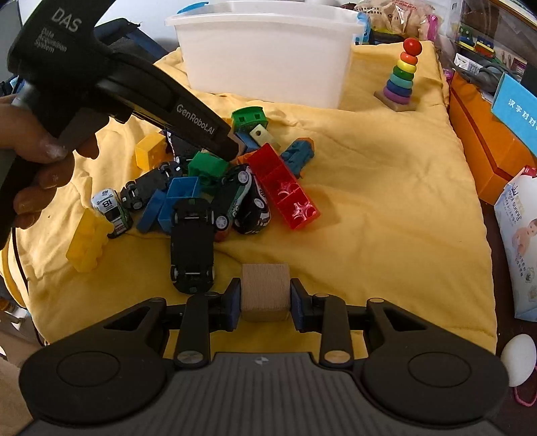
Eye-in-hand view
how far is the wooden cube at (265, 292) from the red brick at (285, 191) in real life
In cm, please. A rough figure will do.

approximately 9 cm

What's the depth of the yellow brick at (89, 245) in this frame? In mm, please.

approximately 167 mm

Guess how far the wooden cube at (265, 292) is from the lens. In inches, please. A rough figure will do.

approximately 5 in

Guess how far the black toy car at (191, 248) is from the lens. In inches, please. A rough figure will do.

approximately 6 in

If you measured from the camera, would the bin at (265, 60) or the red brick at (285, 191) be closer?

the red brick

